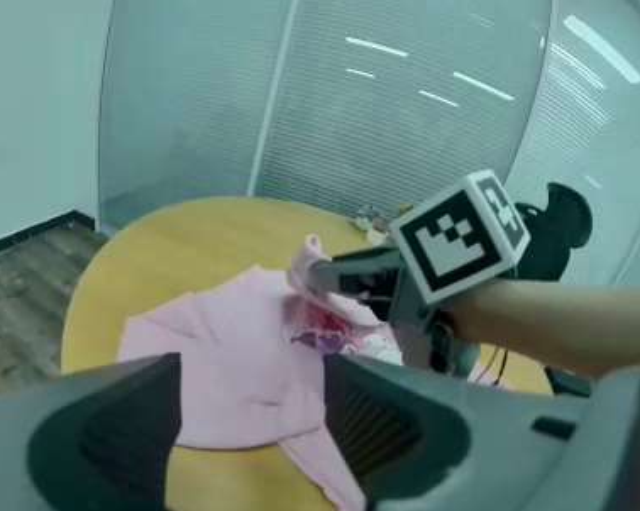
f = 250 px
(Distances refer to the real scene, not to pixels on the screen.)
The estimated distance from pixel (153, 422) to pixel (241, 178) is 47.4 inches.
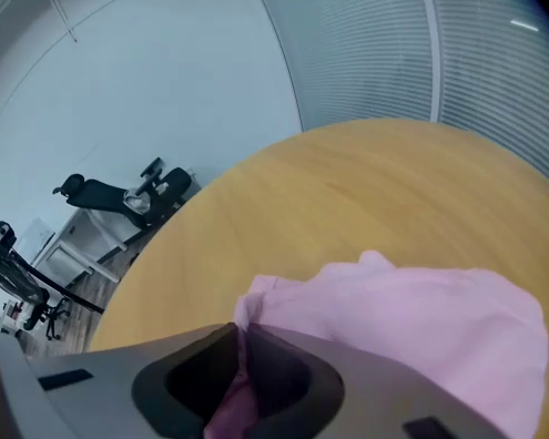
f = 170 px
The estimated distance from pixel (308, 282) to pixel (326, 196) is 4.5 inches.
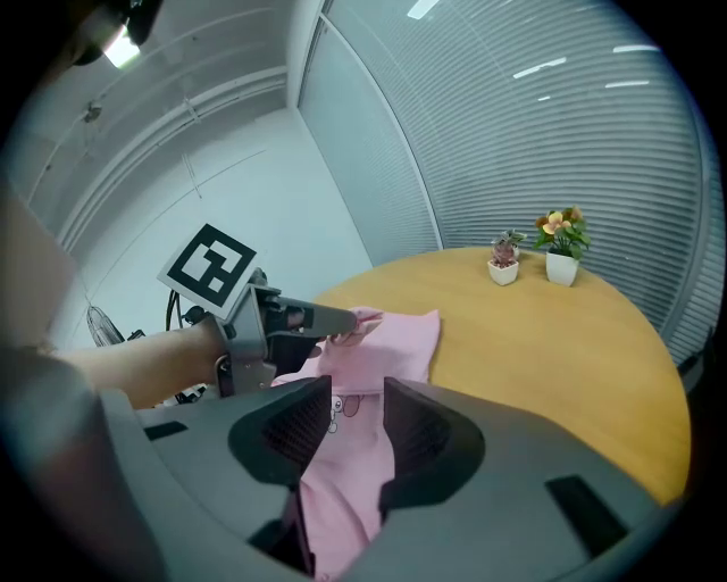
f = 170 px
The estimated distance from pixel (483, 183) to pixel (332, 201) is 59.0 inches.
